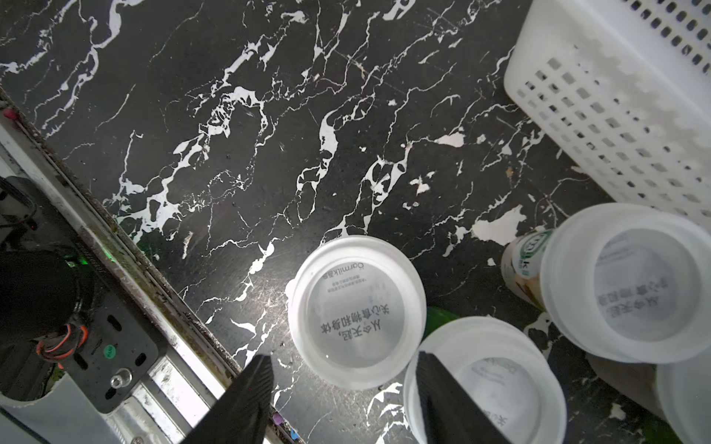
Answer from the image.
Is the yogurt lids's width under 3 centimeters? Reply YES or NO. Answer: NO.
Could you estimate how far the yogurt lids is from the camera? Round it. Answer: 13 centimeters.
